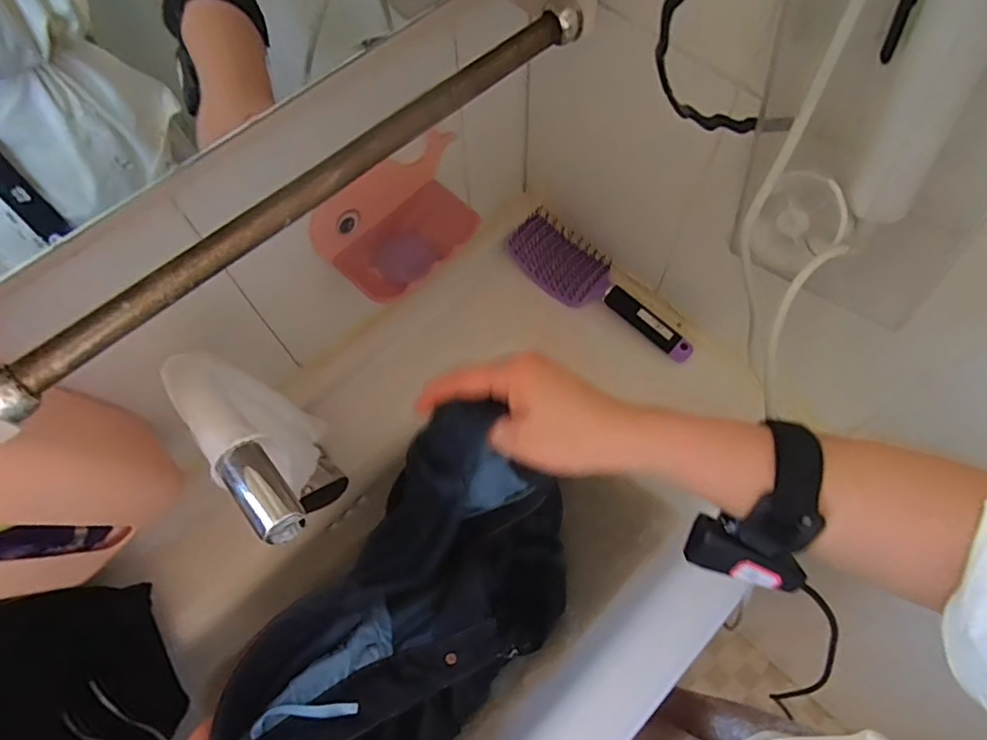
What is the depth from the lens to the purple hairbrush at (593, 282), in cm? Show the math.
Edges: (513, 229), (687, 360)
Actual size across the line of sight ≈ 24.7 cm
Apparent size = sqrt((687 - 513)^2 + (360 - 229)^2) = 218 px
Focal length ≈ 560 px
Distance = focal length * actual size / apparent size = 560 * 24.7 / 218 = 63.4 cm
